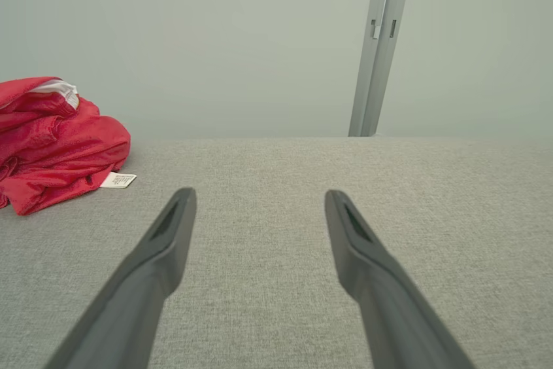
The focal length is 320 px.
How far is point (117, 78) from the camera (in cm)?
71.1
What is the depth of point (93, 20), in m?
0.650
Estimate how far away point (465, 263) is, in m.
0.248
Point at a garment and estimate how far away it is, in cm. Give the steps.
Location: (27, 148)
Opposite edges: (17, 80), (40, 209)
Apparent size = √((40 - 17)² + (209 - 80)²) = 131 px
Actual size ≈ 12.5 cm
Depth = focal length × actual size / apparent size = 320 × 12.5 / 131 = 30.5 cm
